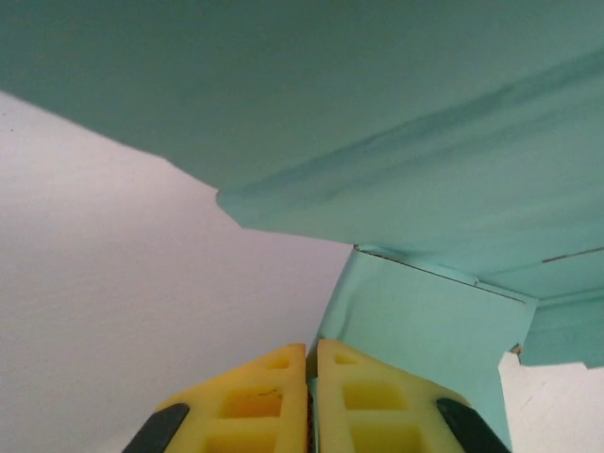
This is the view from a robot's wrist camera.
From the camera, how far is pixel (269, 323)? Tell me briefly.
About 15.2 cm from the camera.
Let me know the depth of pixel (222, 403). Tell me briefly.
Maybe 6.7 cm.
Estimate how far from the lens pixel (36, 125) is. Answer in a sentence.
It's about 12.2 cm away.
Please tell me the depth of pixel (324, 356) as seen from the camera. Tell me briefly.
Roughly 8.1 cm.
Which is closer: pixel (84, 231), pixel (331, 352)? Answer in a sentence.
Pixel (331, 352) is nearer.
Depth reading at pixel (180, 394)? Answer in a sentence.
I'd say 6.8 cm.
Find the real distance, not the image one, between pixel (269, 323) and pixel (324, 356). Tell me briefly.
Somewhere around 7.4 cm.
